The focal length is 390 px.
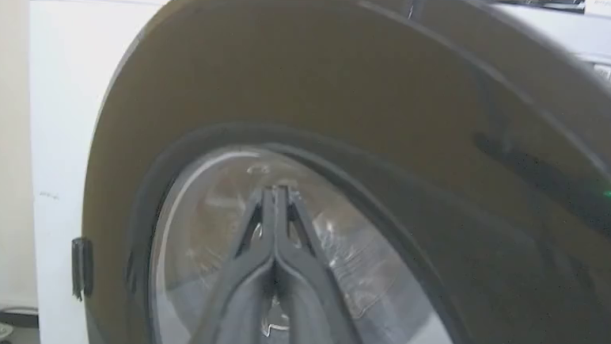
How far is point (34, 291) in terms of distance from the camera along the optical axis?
92.3cm

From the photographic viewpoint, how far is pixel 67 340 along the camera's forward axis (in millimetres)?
413

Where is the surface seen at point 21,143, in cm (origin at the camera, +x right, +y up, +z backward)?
(-66.3, 6.7, -84.9)

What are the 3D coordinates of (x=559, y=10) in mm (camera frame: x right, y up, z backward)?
(262, 167, -406)

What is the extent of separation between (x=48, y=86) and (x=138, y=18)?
113 millimetres

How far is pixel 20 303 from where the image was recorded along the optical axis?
3.033 feet

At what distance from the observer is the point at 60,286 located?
398mm

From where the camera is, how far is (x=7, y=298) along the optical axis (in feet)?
3.017

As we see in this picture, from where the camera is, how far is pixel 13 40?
0.804 m

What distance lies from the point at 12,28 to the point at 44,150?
2.126 feet

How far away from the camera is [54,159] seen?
0.373m

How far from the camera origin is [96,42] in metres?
0.357

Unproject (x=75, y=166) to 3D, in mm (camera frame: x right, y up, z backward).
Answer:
(-234, 5, -375)

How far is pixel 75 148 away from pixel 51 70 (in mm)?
79

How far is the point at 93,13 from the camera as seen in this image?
1.162ft
